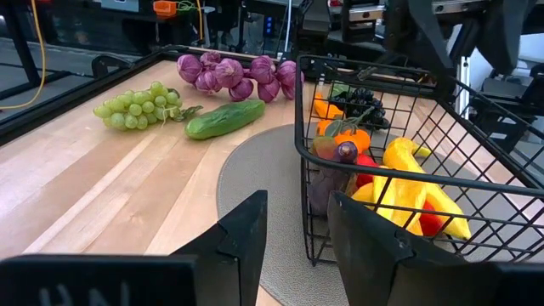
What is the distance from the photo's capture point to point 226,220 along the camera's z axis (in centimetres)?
7.7

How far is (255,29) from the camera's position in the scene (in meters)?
2.441

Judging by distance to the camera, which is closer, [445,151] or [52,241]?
[52,241]

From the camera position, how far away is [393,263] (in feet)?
0.190

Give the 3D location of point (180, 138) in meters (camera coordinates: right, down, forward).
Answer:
(-0.144, -0.026, 0.422)

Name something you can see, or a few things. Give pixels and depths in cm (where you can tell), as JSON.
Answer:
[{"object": "basket", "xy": [316, 153]}, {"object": "cucumber", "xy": [225, 117], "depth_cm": 42.8}]

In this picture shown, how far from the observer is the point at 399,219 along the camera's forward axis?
251 mm

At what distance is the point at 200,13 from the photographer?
82.05 inches

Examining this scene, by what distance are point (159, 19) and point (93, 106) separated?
5.658 ft

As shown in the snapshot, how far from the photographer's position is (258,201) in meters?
0.091

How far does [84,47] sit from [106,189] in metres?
3.168

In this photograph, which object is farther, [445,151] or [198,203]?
[445,151]

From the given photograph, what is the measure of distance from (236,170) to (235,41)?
2285 millimetres

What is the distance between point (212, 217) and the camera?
29.5 centimetres

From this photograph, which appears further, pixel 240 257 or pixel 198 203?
pixel 198 203

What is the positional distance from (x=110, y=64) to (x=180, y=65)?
17.7 centimetres

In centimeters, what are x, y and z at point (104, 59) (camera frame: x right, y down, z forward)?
(-36.5, -20.6, 58.4)

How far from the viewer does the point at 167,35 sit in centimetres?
206.9
